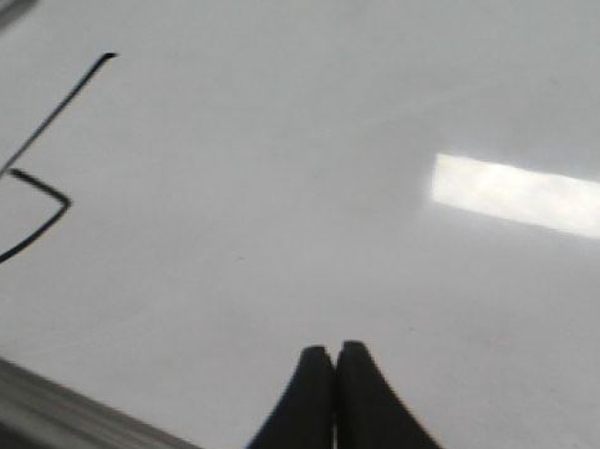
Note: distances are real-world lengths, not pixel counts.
The point at (544, 122) and the point at (367, 220) sit about 7.2 centimetres from each other.
The segment joining the point at (560, 297) and the point at (183, 168) has a length of 14.4 centimetres.
The point at (560, 297) sits 18.7 centimetres from the camera.
The point at (222, 188) lies at a distance from the point at (369, 110) of about 6.3 centimetres.
The depth of the point at (581, 225) is 19.4 centimetres.
